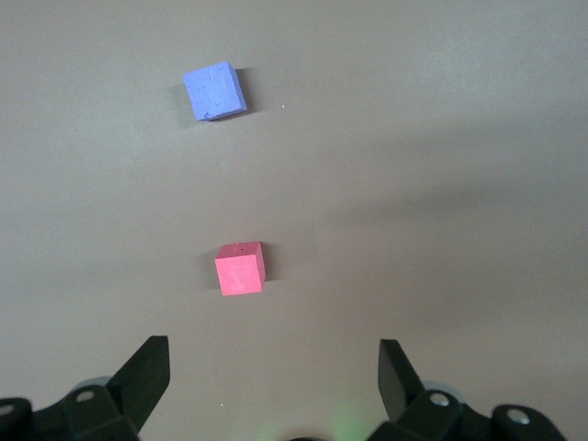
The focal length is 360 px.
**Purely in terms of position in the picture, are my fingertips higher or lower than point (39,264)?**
lower

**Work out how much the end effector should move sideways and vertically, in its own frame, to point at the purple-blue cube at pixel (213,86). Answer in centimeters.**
left: 9.6, up: 21.1

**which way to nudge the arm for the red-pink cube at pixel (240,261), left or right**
left

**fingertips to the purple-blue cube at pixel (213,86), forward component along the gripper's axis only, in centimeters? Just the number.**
30.5

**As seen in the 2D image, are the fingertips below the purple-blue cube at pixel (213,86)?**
yes

